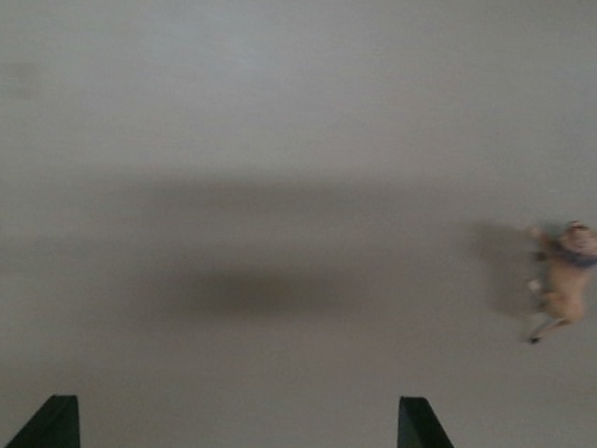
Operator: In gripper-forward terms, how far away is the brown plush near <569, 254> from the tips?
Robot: 27.3 centimeters
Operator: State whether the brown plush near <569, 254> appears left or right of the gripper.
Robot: right
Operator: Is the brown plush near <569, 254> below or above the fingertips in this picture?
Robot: above
